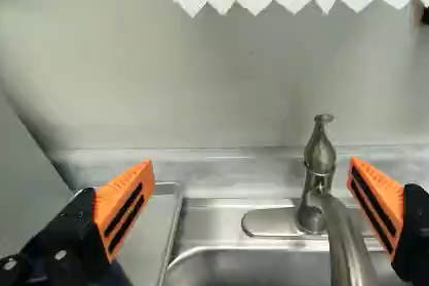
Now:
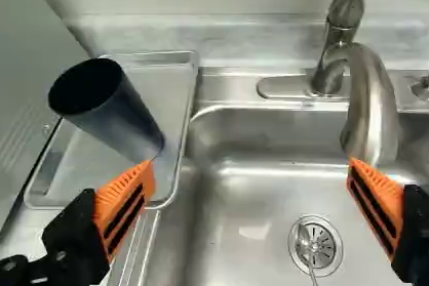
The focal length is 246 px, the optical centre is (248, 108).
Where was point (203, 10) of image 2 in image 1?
[190, 145]
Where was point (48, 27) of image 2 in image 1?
[33, 169]
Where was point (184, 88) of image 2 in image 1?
[164, 225]
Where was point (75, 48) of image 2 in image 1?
[57, 184]
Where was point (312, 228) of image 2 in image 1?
out of view
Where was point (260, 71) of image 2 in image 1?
[245, 202]
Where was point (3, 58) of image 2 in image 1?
out of view
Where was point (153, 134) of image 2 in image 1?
out of view
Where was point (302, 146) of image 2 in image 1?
out of view
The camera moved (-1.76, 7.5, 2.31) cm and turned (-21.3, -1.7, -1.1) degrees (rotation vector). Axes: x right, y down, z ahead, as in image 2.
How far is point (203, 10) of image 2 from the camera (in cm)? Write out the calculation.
Same point in image 1: (190, 145)
Lens distortion: small
With the camera's turn undone = (190, 145) rotated by (21.3, 1.7, 1.1) degrees = (197, 51)
Parallax in y = 51 − 10 = 41 px
Pixels from centre = 51 − 108 = -57 px
Depth = (focal length × move down − pixels from centre × move ahead) / parallax = (246 × 7.5 − (-57) × 2.31) / 41 = (1845 − (-131.67)) / 41 = 1976.67 / 41 = 48.2 cm
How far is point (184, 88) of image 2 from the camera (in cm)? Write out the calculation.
Same point in image 1: (164, 225)
Lens distortion: small
With the camera's turn undone = (164, 225) rotated by (21.3, 1.7, 1.1) degrees = (178, 124)
Parallax in y = 124 − 88 = 36 px
Pixels from centre = 124 − 108 = 16 px
Depth = (focal length × move down − pixels from centre × move ahead) / parallax = (246 × 7.5 − 16 × 2.31) / 36 = (1845 − 36.96) / 36 = 1808.04 / 36 = 50.2 cm
